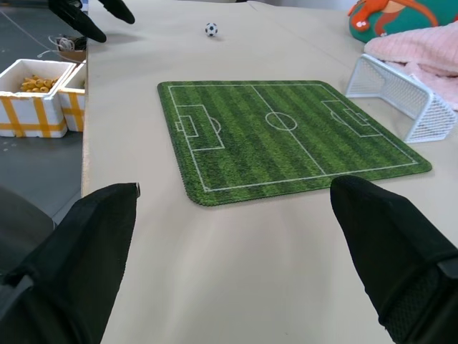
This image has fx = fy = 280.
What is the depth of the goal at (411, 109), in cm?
31.2
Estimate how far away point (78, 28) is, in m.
0.39
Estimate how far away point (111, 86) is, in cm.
31.5
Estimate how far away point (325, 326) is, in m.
0.14
